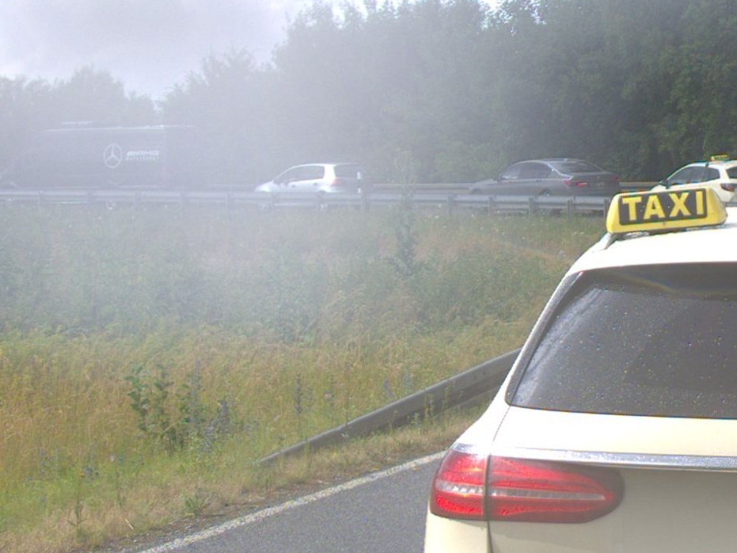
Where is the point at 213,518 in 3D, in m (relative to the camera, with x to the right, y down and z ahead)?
(-0.73, 1.12, 12.70)

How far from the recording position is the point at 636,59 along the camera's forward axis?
253ft

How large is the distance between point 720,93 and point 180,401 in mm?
55158

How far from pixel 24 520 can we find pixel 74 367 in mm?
11395

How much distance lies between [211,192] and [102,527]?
217ft

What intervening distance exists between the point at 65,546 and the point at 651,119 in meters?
66.3

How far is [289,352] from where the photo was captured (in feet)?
85.8

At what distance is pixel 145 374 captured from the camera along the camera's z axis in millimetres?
23133

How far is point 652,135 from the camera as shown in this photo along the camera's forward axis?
76.7 m

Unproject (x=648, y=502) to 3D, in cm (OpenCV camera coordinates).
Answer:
(60, 48, 575)

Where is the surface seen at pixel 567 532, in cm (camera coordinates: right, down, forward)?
(43, 54, 577)

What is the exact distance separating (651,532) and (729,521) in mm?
165

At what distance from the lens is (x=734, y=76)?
239 feet

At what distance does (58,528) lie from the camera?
41.1 feet

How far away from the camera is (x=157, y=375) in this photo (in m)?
23.2

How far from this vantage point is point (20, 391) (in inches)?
804

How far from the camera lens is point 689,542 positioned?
567cm

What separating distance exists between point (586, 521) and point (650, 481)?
0.67ft
